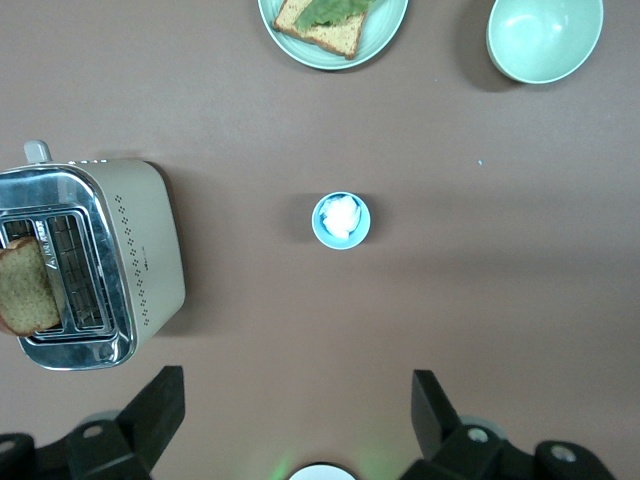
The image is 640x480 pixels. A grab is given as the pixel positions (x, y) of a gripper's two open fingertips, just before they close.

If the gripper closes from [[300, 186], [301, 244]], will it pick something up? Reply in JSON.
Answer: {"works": false, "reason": "misses"}

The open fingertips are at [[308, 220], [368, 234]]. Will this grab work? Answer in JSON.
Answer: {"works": true}

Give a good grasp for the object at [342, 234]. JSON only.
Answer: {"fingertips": [[310, 214], [371, 216]]}

